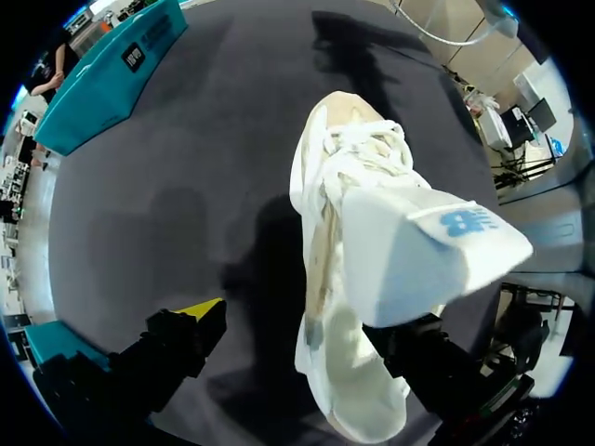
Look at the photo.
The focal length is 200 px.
the spot at (207, 250) depth ... 18.4 cm
distance from camera to the spot at (270, 120) ... 20.3 cm
the spot at (229, 195) observed depth ... 19.1 cm
the spot at (254, 203) depth from viewpoint ... 19.1 cm
the spot at (207, 250) to the spot at (292, 266) dist ... 8.7 cm
